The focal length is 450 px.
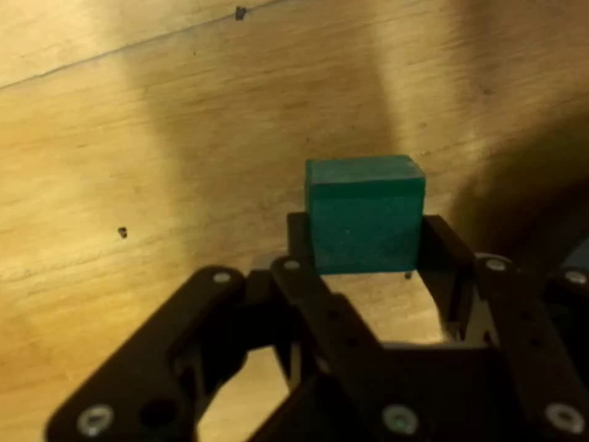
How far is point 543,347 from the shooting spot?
0.09 m

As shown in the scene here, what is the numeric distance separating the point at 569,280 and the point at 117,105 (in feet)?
0.58

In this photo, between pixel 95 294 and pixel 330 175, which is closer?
pixel 330 175

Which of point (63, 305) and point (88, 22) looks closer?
point (88, 22)

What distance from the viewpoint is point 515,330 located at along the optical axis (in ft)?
0.30

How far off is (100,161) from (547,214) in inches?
7.97

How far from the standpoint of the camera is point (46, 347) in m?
0.23

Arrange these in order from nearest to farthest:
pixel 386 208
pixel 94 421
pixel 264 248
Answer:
pixel 94 421 → pixel 386 208 → pixel 264 248

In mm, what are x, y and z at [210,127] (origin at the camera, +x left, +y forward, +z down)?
(37, 195, -40)

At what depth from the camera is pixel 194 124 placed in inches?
7.66

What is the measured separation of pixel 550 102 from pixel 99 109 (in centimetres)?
19.2

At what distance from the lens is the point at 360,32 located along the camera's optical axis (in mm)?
182

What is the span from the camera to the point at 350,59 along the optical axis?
18.6 cm

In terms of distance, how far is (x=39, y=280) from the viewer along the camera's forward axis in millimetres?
220

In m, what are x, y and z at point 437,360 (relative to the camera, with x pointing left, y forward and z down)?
(-0.029, 0.091, 0.028)

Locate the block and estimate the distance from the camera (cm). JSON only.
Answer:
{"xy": [366, 227], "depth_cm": 15.4}

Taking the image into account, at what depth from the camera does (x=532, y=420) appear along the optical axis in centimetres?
6.9

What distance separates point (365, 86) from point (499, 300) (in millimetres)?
116
